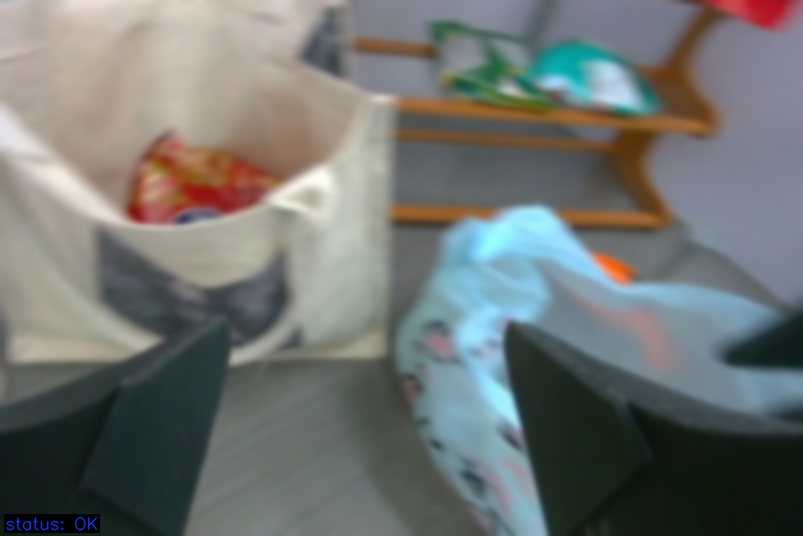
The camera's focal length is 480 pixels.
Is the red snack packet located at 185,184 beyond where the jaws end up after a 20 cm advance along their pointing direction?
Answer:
Yes
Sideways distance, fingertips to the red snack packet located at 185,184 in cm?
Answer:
19.6 to the left
